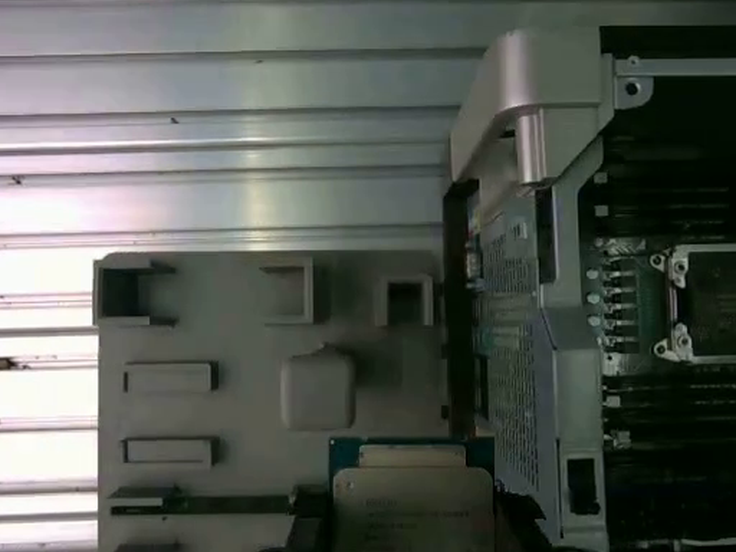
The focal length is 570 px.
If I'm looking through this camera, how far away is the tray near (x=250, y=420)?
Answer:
35.8 cm.
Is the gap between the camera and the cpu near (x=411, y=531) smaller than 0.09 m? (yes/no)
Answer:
No.
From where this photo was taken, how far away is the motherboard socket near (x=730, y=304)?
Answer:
35.3 cm.
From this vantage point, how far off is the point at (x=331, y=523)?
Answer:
14.8 cm.
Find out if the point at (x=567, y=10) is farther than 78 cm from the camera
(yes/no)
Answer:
No.
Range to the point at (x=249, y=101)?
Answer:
38.1 cm.
